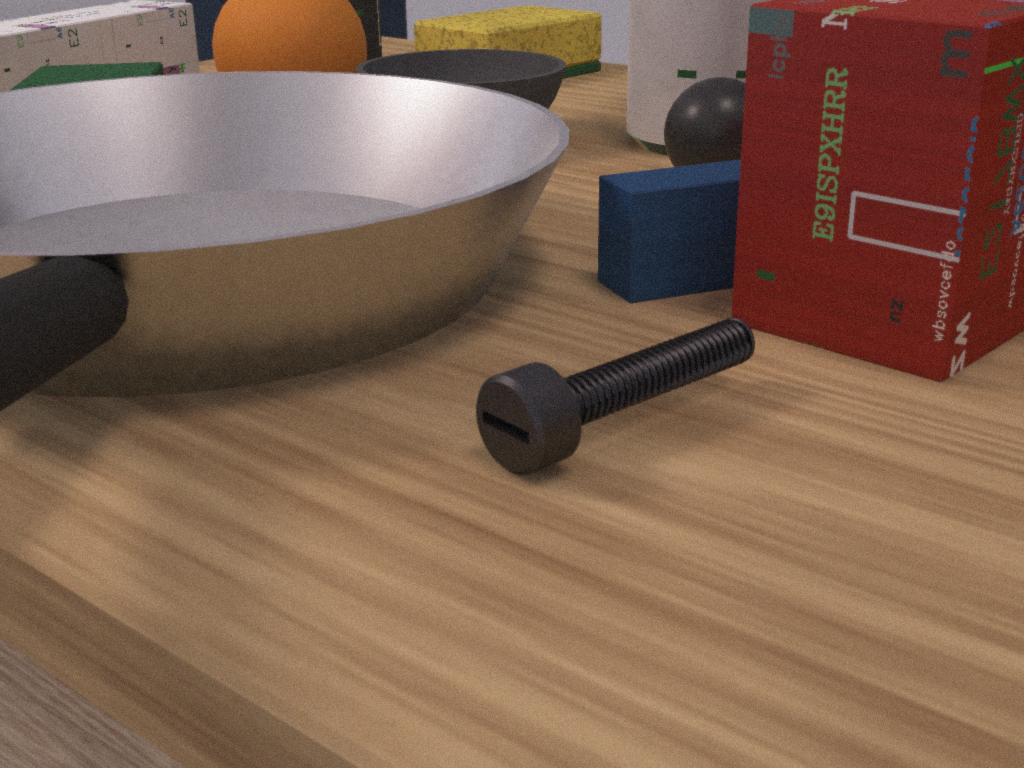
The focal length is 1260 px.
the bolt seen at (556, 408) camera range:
26.6 cm
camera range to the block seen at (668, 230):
37.1 cm
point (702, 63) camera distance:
52.1 cm
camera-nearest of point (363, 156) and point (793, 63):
point (793, 63)
